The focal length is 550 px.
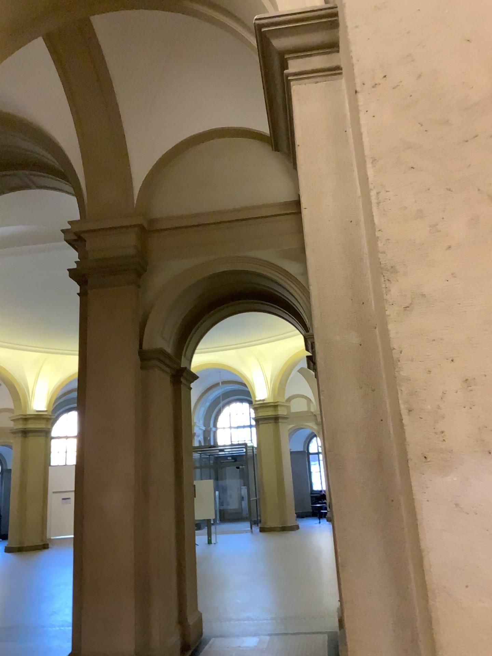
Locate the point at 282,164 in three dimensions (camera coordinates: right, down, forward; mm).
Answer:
(144, -612, 2127)

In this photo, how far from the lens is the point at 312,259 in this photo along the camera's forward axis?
167 cm

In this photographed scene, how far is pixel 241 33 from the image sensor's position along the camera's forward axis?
193 centimetres

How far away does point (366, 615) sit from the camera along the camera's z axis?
4.61 feet

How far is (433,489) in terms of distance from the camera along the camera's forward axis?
4.15 ft

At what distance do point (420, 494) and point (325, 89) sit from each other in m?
1.29

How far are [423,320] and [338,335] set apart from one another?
0.28 meters

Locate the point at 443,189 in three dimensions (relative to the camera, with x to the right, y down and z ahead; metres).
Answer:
(0.53, -0.35, 1.45)

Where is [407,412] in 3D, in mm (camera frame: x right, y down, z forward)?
(391, 220, 1313)

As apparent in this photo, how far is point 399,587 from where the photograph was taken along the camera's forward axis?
1.33 m

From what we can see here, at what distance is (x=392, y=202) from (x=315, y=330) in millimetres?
424

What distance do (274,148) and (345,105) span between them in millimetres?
439

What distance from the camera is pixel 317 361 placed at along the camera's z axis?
156 cm

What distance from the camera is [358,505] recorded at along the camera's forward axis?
4.78 feet

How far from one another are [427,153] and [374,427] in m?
0.76

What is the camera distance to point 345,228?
5.45 ft

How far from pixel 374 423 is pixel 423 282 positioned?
1.33ft

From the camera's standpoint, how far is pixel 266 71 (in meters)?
1.92
